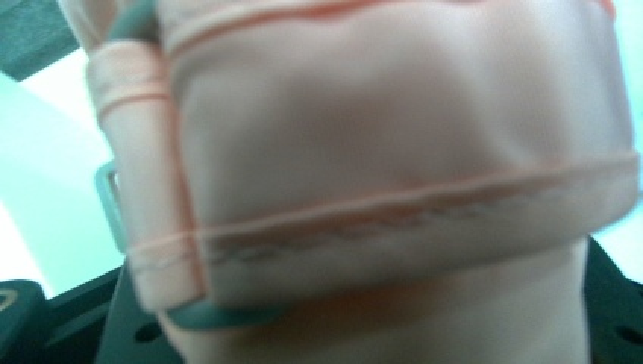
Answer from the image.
(1) What is the distance between the camera and the spot at (2,237)? Report lengths in inches.
Solution: 10
